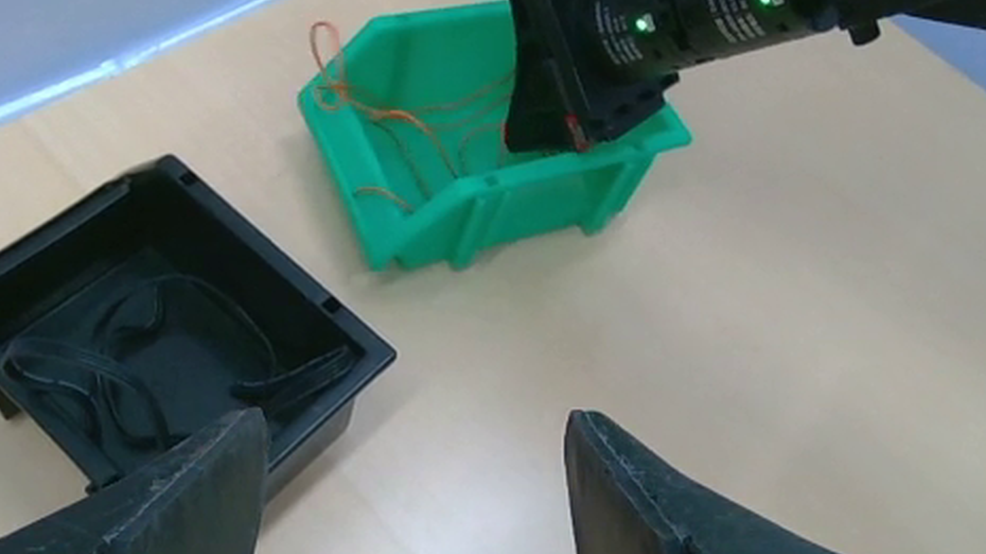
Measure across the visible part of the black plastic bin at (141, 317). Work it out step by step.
True size ~ 11.8 cm
Opposite edges: (62, 447), (254, 229)
Size in pixels = sqrt((254 - 62)**2 + (447 - 229)**2) = 290 px
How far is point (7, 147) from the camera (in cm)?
44.7
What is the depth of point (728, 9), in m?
0.323
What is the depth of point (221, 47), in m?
0.513
